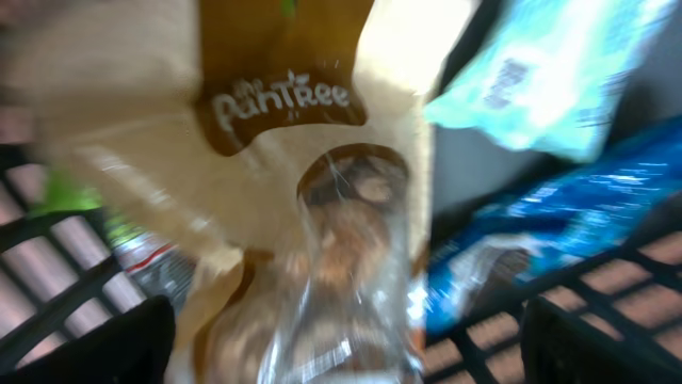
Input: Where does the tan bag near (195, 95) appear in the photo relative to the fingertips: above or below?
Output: above
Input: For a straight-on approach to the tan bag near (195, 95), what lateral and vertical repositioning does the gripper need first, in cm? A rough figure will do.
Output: left 7 cm and up 4 cm
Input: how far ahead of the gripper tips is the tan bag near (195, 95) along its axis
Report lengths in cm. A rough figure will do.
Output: 10 cm
